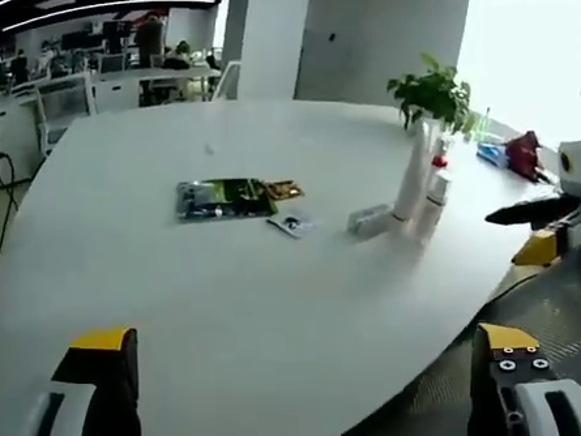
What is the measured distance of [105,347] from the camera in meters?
0.075

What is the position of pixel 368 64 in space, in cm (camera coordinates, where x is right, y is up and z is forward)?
(89.0, 176.6, 274.3)

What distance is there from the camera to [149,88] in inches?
133.06

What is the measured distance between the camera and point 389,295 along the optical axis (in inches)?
12.35

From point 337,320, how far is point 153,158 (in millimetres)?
513

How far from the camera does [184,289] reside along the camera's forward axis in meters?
0.289

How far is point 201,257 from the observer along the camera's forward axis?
0.333 m

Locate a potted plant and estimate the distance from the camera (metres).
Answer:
(435,95), 0.895 metres

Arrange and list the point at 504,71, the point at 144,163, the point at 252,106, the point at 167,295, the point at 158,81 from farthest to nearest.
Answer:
the point at 158,81, the point at 504,71, the point at 252,106, the point at 144,163, the point at 167,295

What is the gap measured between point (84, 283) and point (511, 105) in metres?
2.742

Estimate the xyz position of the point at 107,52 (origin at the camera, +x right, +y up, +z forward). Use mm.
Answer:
(-3168, 2734, 3295)

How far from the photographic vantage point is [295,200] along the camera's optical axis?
1.565 feet

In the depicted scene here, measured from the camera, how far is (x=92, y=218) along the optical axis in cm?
35.9

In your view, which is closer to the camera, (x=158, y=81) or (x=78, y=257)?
(x=78, y=257)

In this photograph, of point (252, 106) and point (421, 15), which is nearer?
point (252, 106)

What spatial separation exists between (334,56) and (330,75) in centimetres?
25.8

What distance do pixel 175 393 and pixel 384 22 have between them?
3.392m

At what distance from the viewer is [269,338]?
0.253 m
